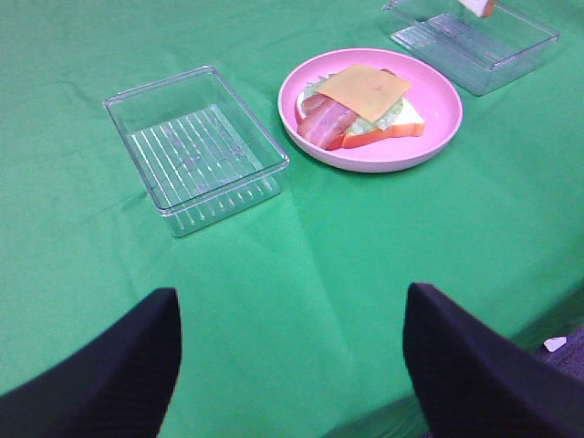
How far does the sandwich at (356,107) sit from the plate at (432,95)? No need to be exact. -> 11 cm
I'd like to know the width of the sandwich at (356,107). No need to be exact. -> 13 cm
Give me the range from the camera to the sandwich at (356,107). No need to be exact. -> 51 cm
